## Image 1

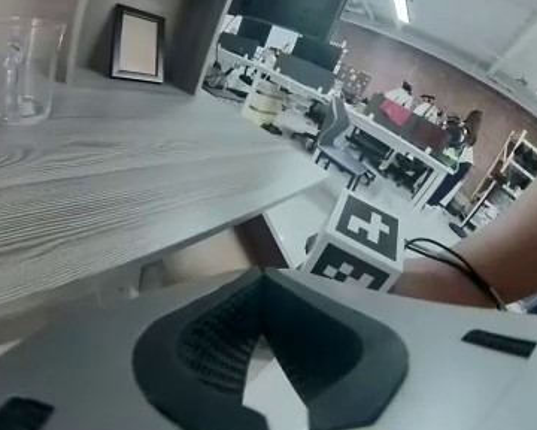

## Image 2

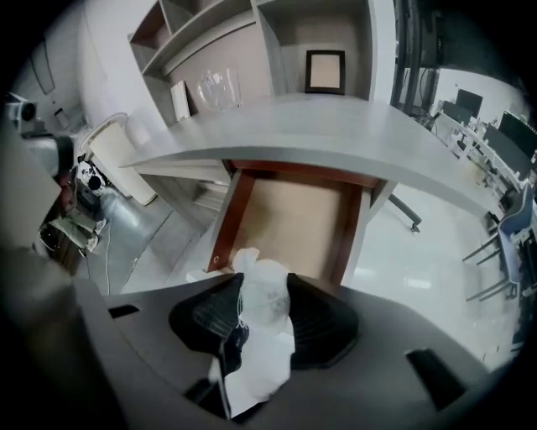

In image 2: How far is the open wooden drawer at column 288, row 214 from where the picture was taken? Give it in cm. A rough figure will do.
Approximately 20 centimeters.
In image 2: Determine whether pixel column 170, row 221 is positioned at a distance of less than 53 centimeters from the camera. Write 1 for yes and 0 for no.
0
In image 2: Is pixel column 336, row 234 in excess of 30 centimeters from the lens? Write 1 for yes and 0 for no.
0
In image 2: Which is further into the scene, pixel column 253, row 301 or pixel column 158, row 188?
The farther one is pixel column 158, row 188.
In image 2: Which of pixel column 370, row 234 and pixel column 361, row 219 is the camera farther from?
I'd go with pixel column 370, row 234.
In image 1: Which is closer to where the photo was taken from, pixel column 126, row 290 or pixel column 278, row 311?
pixel column 278, row 311
